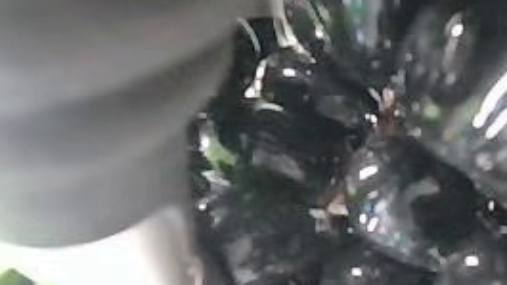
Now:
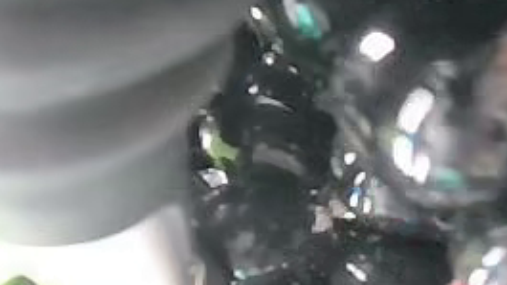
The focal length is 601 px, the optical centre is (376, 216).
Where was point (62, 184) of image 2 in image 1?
on the gripper
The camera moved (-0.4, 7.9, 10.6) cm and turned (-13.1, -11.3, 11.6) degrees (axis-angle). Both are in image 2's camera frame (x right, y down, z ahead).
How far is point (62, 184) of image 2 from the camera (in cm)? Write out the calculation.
Match in image 1: it moves with the camera, so can't triangulate
Estimated depth ≈ 6.2 cm
